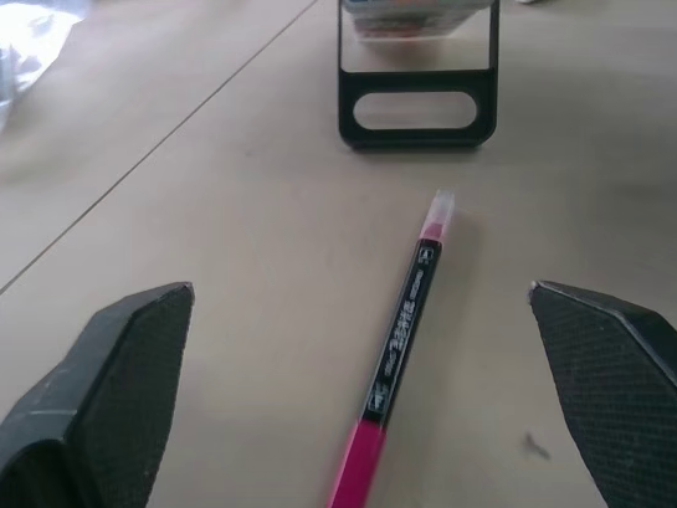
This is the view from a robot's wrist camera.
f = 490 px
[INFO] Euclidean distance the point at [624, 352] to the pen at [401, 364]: 0.084 meters
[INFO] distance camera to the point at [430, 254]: 0.183 meters
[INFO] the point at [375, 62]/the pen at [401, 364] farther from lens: The point at [375, 62]
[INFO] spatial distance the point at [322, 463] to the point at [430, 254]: 0.087 meters
